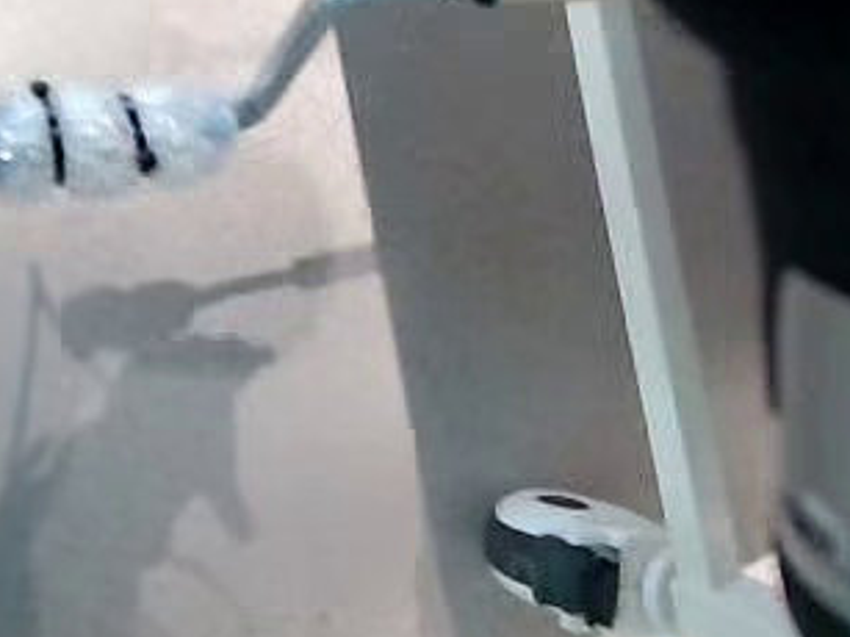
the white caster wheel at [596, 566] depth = 565 mm
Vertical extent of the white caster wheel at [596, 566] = 149 mm
